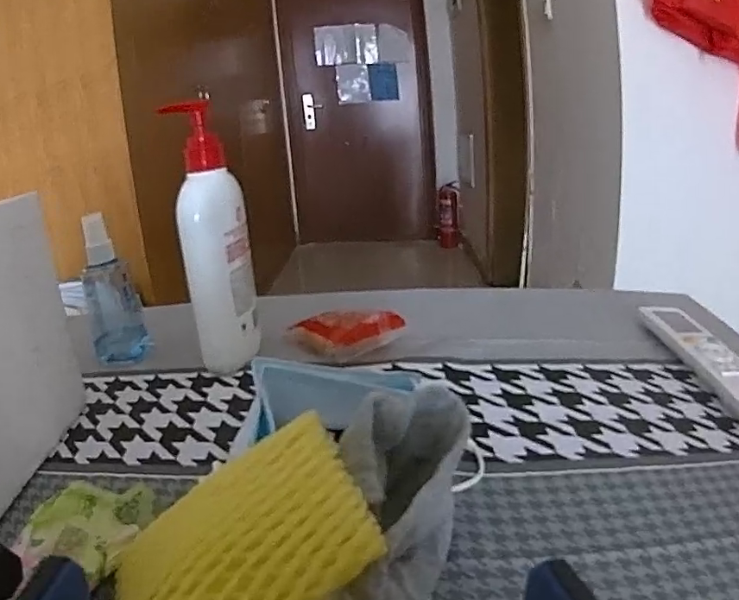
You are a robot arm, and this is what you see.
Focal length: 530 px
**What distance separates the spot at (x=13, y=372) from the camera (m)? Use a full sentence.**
The spot at (x=13, y=372) has a depth from the camera of 0.254 m.

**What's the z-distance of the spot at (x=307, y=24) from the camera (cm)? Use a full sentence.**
The distance from the camera to the spot at (x=307, y=24) is 343.4 cm.

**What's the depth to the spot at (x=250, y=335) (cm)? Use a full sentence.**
Along the camera's viewing axis, the spot at (x=250, y=335) is 38.9 cm out.

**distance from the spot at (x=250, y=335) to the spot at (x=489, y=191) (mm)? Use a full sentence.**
The estimated distance from the spot at (x=489, y=191) to the spot at (x=250, y=335) is 2552 mm.

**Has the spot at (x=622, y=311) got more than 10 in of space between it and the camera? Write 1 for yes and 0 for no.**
1

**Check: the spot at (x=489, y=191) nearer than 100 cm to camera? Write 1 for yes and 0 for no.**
0

